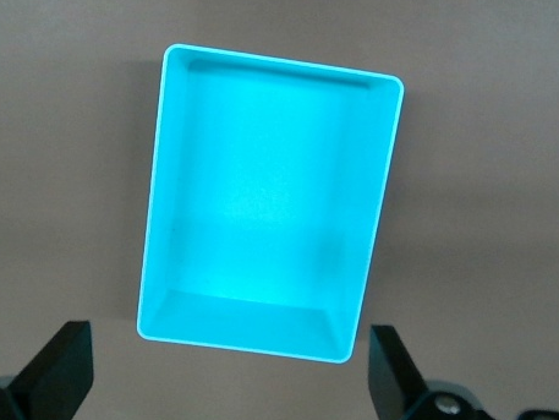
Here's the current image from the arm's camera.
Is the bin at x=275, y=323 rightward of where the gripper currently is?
yep

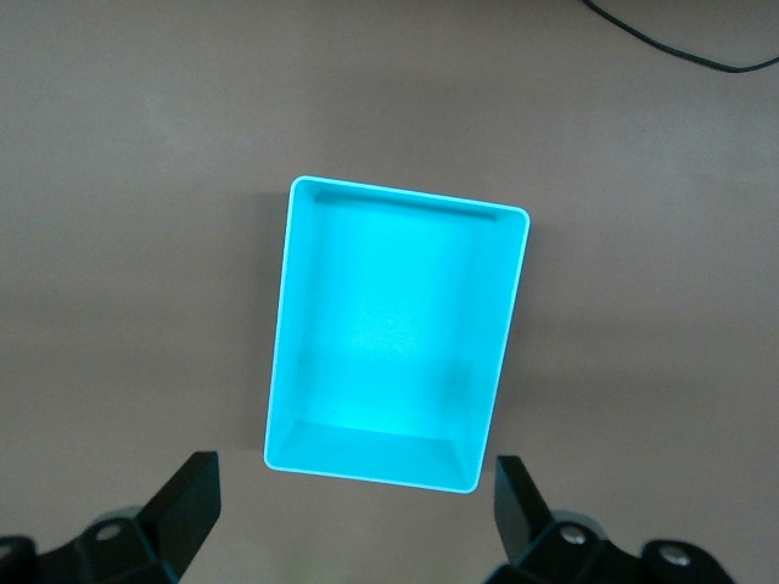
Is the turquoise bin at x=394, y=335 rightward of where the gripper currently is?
yep

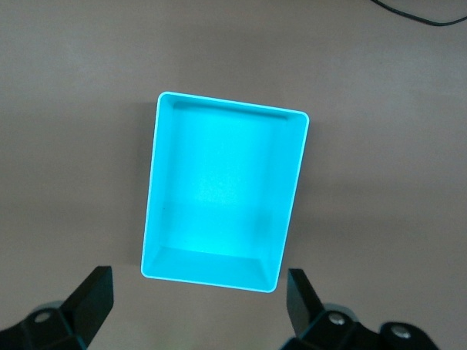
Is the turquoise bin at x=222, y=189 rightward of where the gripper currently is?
yep

